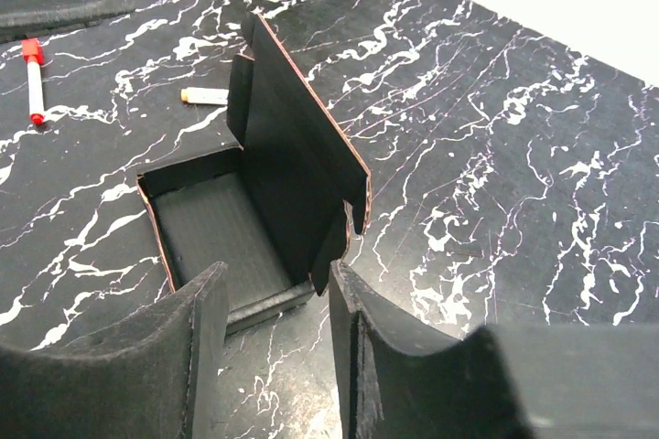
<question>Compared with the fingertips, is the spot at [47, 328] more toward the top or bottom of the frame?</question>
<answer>The spot at [47, 328] is closer to the bottom edge than the fingertips.</answer>
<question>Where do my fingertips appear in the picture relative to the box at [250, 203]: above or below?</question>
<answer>The fingertips appear below the box at [250, 203] in the picture.</answer>
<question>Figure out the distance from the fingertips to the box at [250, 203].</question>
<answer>Close to 16.9 cm.</answer>
